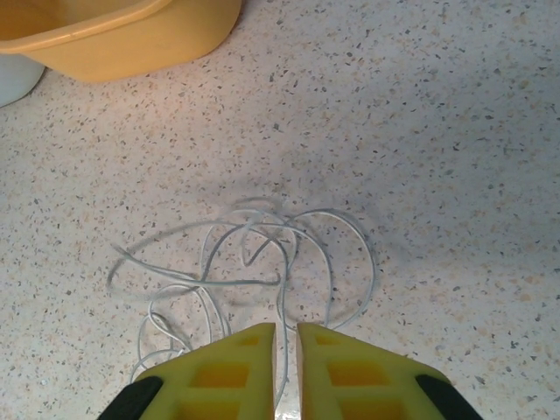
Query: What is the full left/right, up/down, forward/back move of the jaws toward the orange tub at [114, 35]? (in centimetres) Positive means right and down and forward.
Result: -8.8, -7.7, 12.9
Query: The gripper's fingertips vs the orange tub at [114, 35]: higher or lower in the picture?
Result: lower
